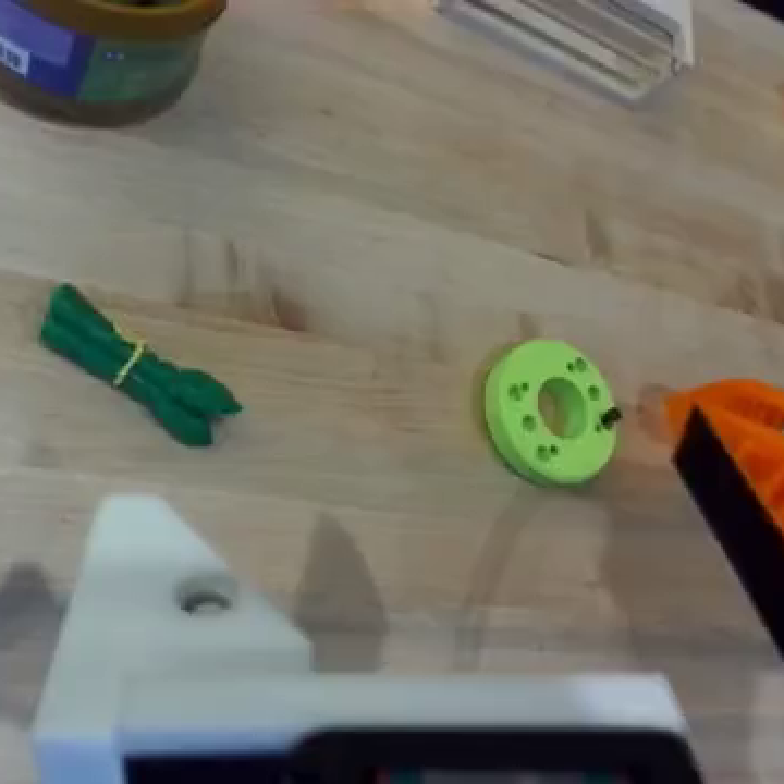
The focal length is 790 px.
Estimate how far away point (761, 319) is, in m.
0.605
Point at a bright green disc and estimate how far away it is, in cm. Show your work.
Location: (545, 369)
Opposite edges: (550, 340), (550, 482)
Span in the image = 482 - 340 = 142 px
Physical span ~ 8.7 cm
Distance from the camera = focal length * physical span / span in the image = 790 * 8.7 / 142 = 48.4 cm
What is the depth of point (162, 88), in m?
0.402
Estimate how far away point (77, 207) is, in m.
0.398
